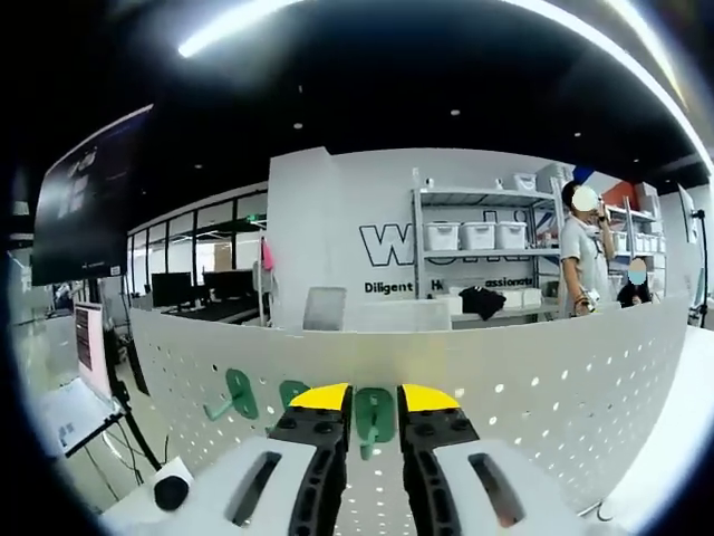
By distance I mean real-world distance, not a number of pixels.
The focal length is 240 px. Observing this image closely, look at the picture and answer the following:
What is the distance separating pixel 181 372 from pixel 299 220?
2687mm

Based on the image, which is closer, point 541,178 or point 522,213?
point 541,178

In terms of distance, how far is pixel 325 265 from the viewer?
2.642 m

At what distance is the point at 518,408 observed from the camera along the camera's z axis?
0.371ft

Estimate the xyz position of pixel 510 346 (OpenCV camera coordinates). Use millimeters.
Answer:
(79, 41, 113)

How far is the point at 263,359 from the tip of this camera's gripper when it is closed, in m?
0.083

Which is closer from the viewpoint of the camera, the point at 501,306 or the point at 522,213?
the point at 501,306

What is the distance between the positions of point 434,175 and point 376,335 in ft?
9.203

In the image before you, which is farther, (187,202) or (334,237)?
(187,202)

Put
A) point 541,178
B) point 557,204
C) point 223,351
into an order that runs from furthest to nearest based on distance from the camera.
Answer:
point 541,178, point 557,204, point 223,351

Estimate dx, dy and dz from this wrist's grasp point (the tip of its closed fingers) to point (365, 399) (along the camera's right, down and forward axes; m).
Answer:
(-0.015, 0.020, 0.000)

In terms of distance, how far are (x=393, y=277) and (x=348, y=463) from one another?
8.310 feet

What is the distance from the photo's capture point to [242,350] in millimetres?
141

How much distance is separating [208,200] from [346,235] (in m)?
3.018

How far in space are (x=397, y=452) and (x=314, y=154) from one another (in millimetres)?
3104

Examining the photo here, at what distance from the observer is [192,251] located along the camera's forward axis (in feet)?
11.507

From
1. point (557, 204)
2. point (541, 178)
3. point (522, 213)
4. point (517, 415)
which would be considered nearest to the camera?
point (517, 415)

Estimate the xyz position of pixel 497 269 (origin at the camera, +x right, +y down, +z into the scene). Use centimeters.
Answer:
(149.7, -5.4, 253.0)

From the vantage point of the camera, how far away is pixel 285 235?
266.6 cm

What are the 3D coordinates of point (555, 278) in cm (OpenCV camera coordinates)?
(233.2, 5.6, 233.3)

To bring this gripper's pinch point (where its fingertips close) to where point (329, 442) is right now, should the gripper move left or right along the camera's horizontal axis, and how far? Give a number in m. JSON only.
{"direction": "left", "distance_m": 0.024}

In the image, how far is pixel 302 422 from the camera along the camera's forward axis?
0.227ft

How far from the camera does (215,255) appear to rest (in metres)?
3.517

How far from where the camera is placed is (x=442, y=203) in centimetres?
238.0

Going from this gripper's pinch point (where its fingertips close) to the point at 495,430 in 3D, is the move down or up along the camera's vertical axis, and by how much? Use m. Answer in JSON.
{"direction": "down", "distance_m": 0.049}

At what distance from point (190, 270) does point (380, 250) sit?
3.661 m

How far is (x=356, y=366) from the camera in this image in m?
0.128
